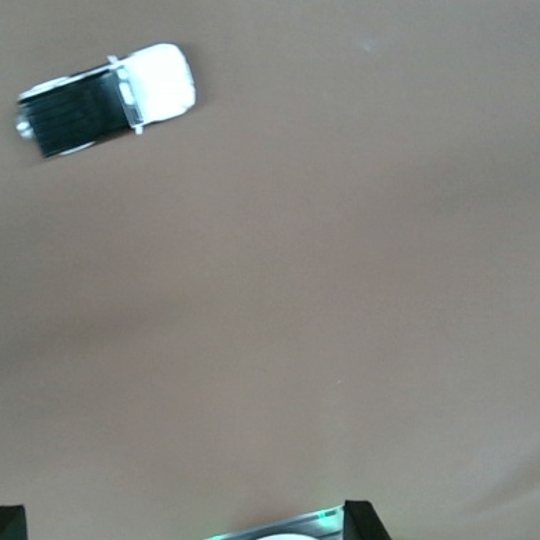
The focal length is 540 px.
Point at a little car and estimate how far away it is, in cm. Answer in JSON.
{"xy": [107, 102], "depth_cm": 40.5}
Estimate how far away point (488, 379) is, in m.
0.578
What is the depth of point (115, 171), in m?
0.449
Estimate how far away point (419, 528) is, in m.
0.674
